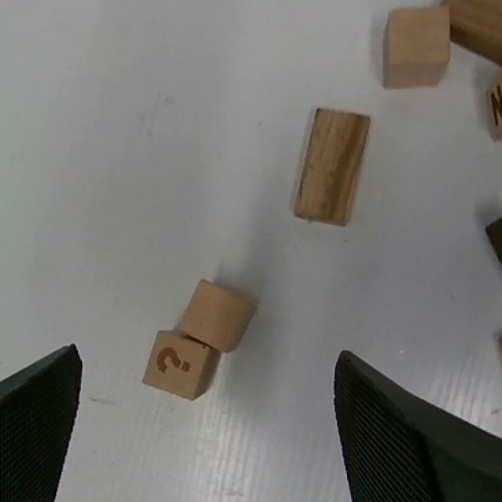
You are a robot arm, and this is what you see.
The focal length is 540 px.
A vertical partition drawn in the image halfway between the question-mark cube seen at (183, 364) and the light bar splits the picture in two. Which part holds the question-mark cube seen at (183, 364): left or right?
left
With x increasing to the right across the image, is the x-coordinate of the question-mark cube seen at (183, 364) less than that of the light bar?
yes
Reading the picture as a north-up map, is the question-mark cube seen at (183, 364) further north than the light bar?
no
